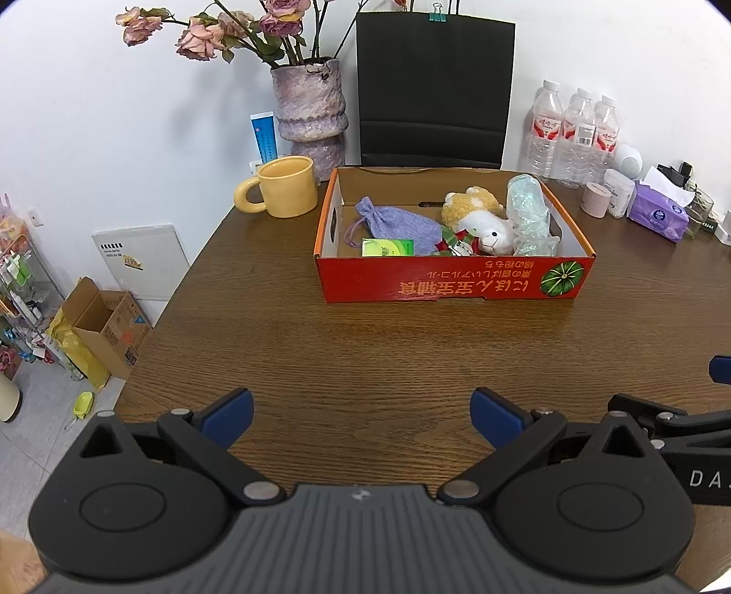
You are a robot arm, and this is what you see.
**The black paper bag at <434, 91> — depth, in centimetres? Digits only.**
46.8

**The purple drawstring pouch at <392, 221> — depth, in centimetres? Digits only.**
47.6

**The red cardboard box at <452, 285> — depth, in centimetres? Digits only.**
37.4

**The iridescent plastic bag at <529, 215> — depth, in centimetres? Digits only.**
37.7

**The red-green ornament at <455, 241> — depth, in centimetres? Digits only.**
40.5

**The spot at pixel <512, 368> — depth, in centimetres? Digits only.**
32.5

